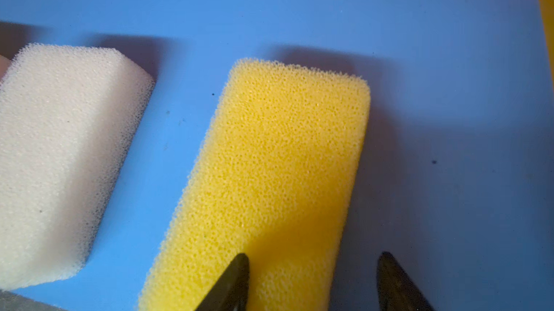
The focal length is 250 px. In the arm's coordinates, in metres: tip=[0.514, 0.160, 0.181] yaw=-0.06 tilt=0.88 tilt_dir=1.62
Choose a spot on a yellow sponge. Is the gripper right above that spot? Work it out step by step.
Yellow sponge: pixel (278, 151)
Spot straight below the gripper: (306, 269)
Error right in the picture ≈ -0.011 m
Error up in the picture ≈ 0.042 m
Picture right, in the arm's axes = (cos(yaw), sin(yaw)) = (cos(-0.06), sin(-0.06)) = (0.998, -0.060)
Picture up, in the arm's axes = (-sin(yaw), cos(yaw)) = (0.060, 0.998)
Move = error right · picture right + error up · picture up = -0.011 · (0.998, -0.060) + 0.042 · (0.060, 0.998) = (-0.008, 0.043) m
New position = tip + move = (0.514, 0.160) + (-0.008, 0.043) = (0.506, 0.203) m
Length of the move = √((-0.008)² + 0.043²) = 0.044 m
Lined up (within 0.02 m)? 0.044 ≥ 0.02, so no
